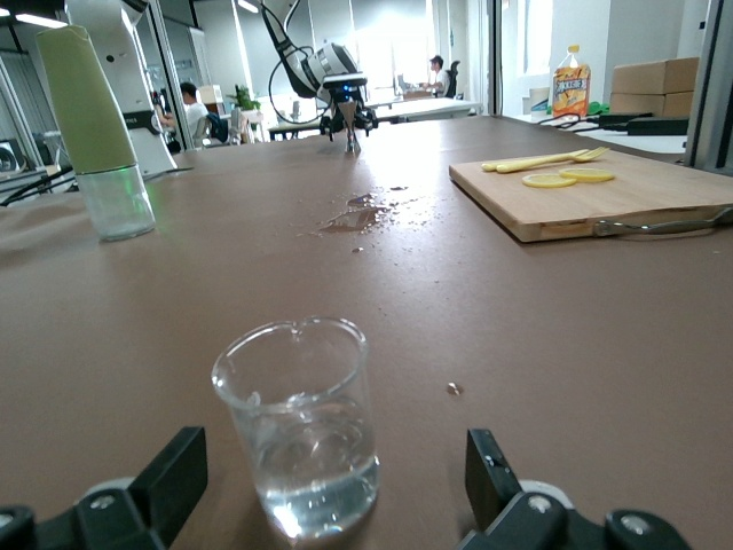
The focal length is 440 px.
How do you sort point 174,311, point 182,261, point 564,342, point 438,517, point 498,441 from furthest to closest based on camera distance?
point 182,261 > point 174,311 > point 564,342 > point 498,441 > point 438,517

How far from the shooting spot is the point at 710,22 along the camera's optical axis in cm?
48.0

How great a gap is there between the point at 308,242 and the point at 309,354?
0.716ft

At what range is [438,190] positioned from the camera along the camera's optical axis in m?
0.598

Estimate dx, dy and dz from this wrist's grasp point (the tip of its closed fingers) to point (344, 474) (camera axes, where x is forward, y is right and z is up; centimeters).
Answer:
(-1.2, 0.2, -0.8)

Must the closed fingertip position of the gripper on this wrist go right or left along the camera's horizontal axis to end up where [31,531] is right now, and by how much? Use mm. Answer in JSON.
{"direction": "left", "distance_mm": 66}

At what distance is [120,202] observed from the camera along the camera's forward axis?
0.538 m

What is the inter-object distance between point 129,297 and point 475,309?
0.915ft

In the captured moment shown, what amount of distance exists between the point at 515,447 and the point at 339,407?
0.234 feet

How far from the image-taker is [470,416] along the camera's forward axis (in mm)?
192

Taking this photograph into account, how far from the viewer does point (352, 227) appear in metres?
0.484

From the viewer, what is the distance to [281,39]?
1.009 metres

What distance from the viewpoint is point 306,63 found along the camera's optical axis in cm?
101.4

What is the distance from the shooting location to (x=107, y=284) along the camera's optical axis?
40.1 centimetres

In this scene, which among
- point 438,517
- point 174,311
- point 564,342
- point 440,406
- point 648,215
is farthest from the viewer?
point 648,215

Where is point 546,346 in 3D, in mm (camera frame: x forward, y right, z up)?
(234, 94, -37)

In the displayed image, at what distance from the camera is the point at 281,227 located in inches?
20.33

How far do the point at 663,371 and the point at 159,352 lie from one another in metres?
0.277

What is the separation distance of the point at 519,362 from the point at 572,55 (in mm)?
1371

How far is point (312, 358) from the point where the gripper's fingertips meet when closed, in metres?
0.084

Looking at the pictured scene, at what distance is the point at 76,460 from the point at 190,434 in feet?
0.317

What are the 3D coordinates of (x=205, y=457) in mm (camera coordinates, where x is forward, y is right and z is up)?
(151, -56, -62)

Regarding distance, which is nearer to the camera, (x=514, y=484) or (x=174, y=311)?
(x=514, y=484)

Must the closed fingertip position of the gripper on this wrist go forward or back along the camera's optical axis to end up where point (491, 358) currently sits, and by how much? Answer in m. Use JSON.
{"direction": "forward", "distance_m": 0.066}

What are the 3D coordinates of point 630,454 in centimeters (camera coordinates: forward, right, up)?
(16.4, 9.7, -6.6)

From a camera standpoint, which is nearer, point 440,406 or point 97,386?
point 440,406

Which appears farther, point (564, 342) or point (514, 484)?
point (564, 342)
